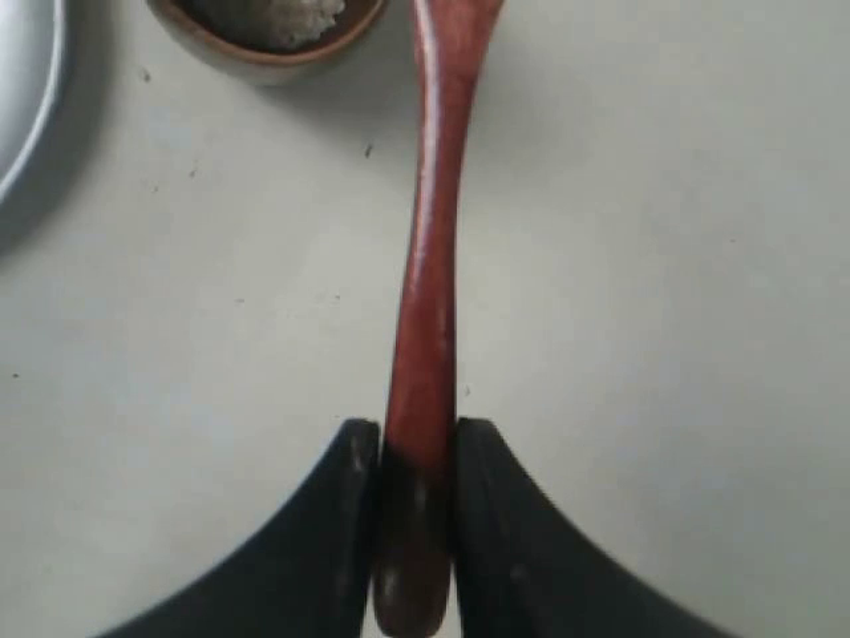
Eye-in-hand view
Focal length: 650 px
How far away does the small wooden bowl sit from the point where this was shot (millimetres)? About 171 millimetres.
